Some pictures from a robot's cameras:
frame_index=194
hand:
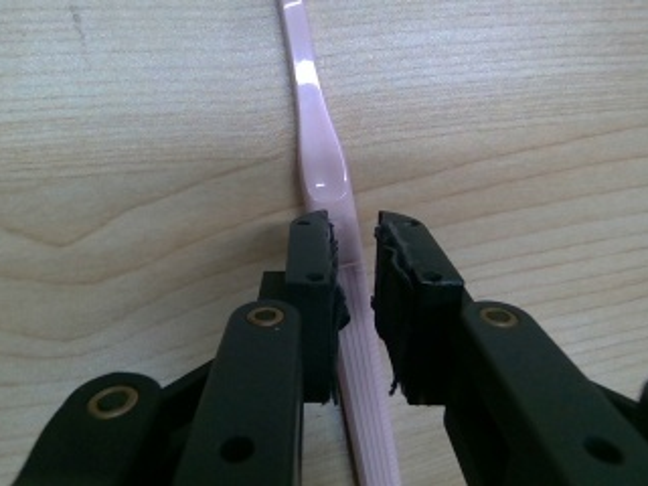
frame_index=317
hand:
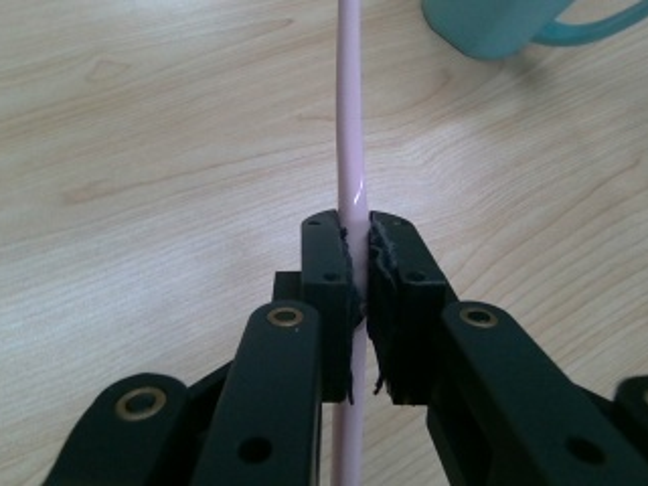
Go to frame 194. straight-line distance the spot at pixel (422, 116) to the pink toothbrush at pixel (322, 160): 3.0 cm
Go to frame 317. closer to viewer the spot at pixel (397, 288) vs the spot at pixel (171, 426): the spot at pixel (171, 426)
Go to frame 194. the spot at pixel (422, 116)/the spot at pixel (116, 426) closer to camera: the spot at pixel (116, 426)
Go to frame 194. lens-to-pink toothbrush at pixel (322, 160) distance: 11.3 cm
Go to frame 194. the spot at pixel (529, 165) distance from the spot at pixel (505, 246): 2.4 cm
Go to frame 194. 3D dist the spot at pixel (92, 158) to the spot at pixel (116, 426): 7.1 cm
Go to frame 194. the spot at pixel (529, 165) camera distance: 12.7 cm
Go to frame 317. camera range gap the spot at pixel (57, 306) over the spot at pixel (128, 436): 11.8 cm
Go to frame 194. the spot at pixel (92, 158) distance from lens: 10.3 cm
